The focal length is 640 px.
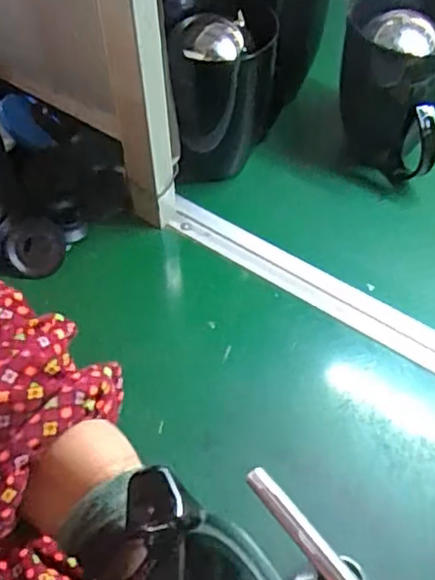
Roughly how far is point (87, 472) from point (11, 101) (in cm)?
55.1

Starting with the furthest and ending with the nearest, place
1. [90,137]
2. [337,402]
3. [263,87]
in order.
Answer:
[90,137], [263,87], [337,402]

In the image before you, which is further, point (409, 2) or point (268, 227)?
point (268, 227)

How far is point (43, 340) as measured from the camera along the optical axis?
14.87 inches

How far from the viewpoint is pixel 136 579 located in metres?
0.299

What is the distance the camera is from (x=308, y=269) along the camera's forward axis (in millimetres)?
681

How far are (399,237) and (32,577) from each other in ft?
1.694

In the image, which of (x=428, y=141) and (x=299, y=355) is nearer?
(x=299, y=355)

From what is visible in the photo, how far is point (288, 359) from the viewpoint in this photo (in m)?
0.634

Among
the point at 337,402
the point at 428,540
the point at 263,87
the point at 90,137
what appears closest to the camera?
the point at 428,540

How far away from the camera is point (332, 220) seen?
76.0 centimetres

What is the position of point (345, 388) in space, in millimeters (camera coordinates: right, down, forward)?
(123, 94, 611)

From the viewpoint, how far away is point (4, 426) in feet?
1.159

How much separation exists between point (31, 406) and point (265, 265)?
390 millimetres

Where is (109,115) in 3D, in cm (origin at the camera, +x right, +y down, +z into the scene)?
(-11.4, -18.6, 68.4)

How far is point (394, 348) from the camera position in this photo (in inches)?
25.17

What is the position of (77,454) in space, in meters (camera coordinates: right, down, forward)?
(-0.075, 0.088, 0.349)

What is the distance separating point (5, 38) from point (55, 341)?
50.0 centimetres

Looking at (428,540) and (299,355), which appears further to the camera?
(299,355)

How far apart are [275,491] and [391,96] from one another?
452 millimetres

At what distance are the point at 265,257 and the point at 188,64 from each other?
0.710 feet

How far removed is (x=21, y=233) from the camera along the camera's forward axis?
683mm

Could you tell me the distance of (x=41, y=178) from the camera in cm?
73.1
